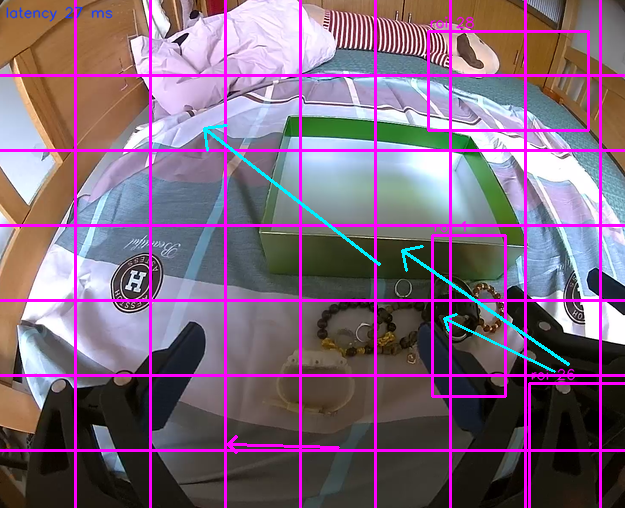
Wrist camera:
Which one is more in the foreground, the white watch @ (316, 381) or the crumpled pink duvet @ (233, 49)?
white watch
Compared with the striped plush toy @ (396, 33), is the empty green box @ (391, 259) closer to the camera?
Yes.
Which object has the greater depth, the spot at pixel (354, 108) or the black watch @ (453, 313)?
spot at pixel (354, 108)
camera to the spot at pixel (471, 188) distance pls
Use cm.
32.9
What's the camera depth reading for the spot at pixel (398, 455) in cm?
17.3
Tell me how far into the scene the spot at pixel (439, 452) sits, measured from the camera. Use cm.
17.0
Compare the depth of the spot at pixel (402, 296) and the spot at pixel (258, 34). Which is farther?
spot at pixel (258, 34)
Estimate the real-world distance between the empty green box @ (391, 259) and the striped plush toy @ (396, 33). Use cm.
103.1
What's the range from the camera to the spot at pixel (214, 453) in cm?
17.3
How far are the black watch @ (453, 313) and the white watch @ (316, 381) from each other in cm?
13.6
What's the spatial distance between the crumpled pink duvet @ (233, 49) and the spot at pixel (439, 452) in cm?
81.6
